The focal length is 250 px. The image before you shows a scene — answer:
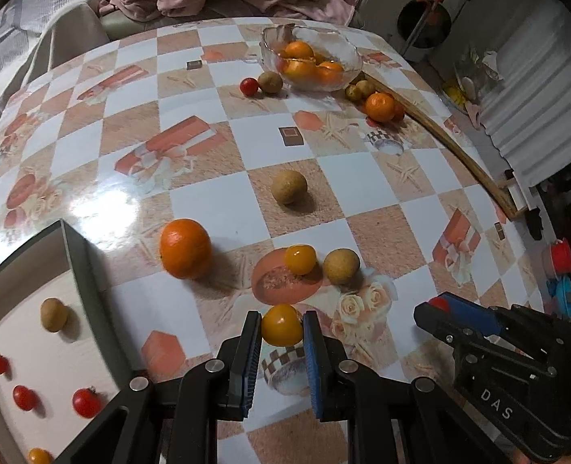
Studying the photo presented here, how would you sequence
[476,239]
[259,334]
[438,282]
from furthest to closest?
1. [476,239]
2. [438,282]
3. [259,334]

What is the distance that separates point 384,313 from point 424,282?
55mm

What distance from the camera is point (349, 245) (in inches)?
7.76

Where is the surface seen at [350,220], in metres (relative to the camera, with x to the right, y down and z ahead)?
(0.055, -0.010, 0.207)

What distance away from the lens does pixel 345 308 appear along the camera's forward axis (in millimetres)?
177

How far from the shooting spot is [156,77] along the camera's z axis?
0.237 metres

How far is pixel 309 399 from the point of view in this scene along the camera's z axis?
146 mm

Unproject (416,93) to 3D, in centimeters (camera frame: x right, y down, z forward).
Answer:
(21.9, -23.8, 33.2)

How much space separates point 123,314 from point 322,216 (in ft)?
0.564

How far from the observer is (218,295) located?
6.42 inches

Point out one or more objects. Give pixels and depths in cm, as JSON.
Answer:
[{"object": "dark-rimmed white tray", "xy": [90, 285], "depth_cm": 13.3}, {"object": "small yellow-orange tomato", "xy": [282, 325], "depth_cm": 11.1}]

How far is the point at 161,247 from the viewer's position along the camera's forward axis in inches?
5.42

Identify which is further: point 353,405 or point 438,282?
point 438,282

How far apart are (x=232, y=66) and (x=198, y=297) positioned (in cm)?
27.9

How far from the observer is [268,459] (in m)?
0.122

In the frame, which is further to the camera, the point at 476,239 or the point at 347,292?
the point at 476,239

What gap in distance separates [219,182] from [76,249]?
0.125 m

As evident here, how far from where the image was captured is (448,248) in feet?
0.724
